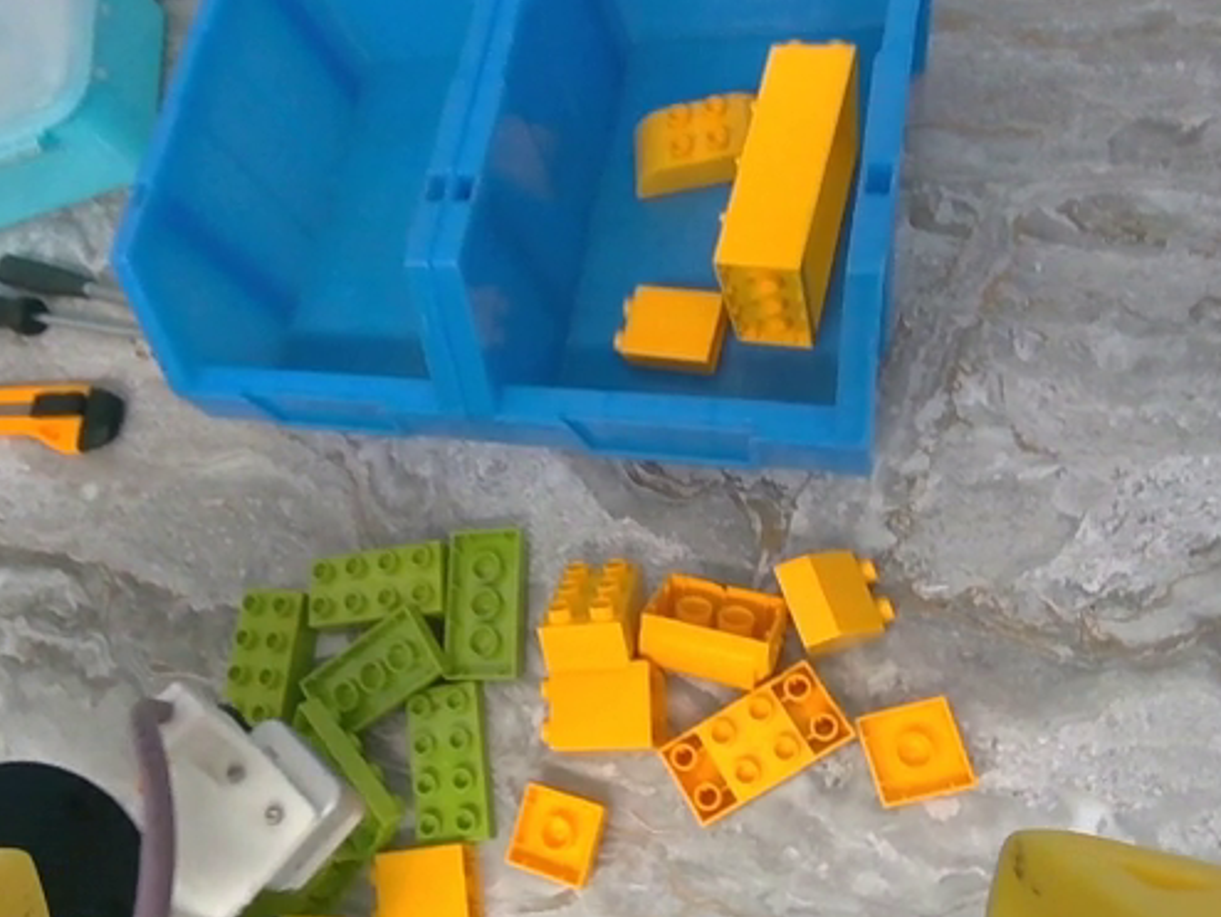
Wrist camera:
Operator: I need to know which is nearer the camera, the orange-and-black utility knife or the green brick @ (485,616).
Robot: green brick
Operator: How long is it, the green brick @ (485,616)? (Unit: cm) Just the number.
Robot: 6.2
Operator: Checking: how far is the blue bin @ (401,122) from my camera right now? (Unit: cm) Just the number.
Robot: 51.3
